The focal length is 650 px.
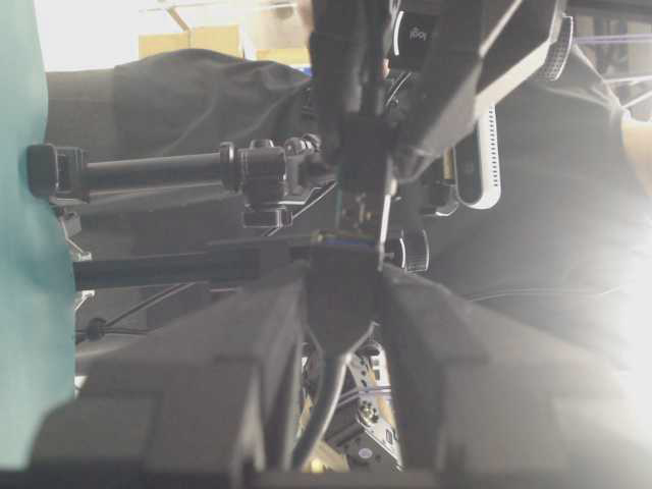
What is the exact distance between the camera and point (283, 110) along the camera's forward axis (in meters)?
0.951

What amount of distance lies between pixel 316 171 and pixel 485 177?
152mm

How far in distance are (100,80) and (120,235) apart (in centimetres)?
32.3

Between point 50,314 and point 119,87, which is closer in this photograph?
point 50,314

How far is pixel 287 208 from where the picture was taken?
534mm

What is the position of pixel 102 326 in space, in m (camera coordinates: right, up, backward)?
(-0.174, -0.070, -0.531)

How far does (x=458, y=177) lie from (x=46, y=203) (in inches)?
11.36

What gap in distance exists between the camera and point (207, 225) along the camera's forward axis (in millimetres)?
797

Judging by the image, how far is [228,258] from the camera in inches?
18.21

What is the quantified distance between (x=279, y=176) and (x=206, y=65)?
0.604 meters

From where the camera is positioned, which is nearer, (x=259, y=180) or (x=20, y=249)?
(x=20, y=249)

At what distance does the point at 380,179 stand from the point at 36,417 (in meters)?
0.332

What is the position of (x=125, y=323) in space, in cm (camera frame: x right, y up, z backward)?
(-16.0, -7.1, -55.1)

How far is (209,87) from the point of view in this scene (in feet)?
3.273

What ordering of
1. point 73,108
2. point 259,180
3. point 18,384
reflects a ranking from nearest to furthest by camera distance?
point 18,384
point 259,180
point 73,108

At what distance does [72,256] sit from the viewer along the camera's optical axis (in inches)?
18.96

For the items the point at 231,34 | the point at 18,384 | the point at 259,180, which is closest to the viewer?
the point at 18,384

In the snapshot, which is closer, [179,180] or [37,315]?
[37,315]

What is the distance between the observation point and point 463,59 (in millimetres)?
166

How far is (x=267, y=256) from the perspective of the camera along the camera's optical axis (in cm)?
45.8

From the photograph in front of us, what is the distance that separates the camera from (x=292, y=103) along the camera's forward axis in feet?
3.130

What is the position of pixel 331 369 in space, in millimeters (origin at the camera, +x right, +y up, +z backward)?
(4, -33, -167)

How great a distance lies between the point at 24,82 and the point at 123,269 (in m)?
0.144
